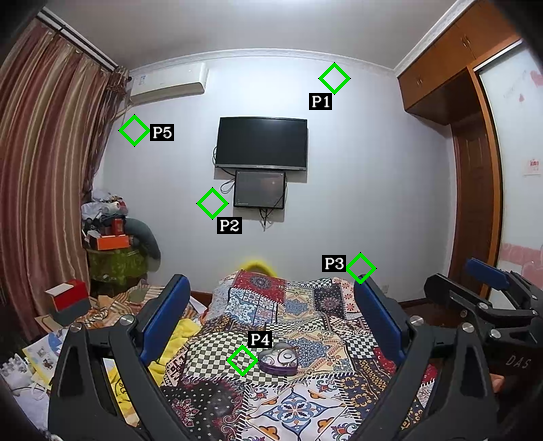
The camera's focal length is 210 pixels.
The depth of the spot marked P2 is 1.68m.
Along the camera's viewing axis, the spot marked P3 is 1.71m out.
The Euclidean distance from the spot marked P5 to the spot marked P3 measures 2.56m.
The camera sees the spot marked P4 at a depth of 0.44m.
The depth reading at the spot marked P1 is 1.61m.
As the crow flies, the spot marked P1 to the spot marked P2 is 1.65m.
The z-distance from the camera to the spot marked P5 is 1.64m.
